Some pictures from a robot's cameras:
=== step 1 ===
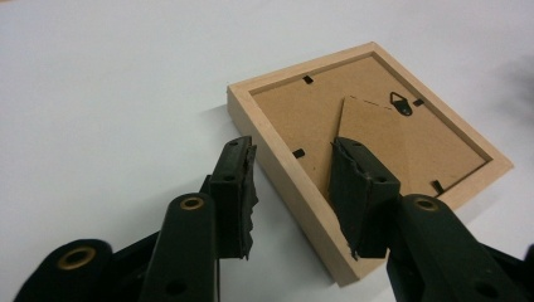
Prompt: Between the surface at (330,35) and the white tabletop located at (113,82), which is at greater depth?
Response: the surface at (330,35)

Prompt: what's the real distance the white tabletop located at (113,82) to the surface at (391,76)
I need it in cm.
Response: 20 centimetres

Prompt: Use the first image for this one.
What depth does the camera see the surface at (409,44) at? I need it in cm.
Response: 26 centimetres

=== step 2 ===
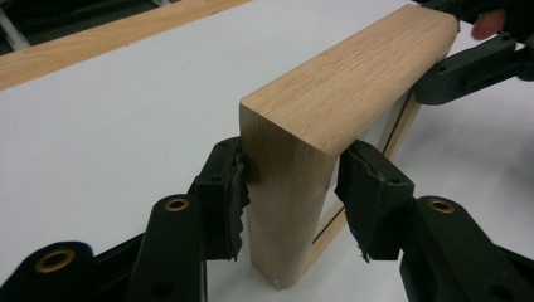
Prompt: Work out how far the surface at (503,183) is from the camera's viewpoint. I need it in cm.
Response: 23 centimetres

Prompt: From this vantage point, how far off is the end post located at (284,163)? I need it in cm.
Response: 8 centimetres

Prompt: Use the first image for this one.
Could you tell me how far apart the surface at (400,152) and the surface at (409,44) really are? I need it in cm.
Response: 16 centimetres

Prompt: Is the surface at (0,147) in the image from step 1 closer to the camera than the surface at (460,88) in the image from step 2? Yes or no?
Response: no

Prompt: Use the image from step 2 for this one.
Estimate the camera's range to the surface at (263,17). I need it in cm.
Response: 37 centimetres

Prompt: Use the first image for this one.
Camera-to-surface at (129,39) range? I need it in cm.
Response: 22 centimetres

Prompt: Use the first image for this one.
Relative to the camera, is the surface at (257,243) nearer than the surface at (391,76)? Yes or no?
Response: yes

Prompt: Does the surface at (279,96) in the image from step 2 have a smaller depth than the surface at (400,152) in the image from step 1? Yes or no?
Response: yes

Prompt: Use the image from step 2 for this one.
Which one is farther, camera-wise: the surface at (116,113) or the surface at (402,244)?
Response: the surface at (116,113)

